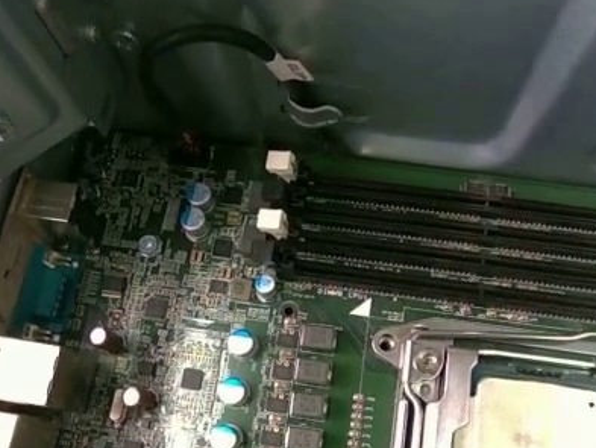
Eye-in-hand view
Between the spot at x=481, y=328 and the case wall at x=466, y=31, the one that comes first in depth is the case wall at x=466, y=31.
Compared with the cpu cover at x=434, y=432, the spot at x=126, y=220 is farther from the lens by 3.6 centimeters.
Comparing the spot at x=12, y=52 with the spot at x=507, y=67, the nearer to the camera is the spot at x=12, y=52.
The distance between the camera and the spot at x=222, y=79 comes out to 18.1 centimeters.
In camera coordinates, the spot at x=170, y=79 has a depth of 18.3 centimeters.
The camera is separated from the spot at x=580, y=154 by 19.0 centimeters.
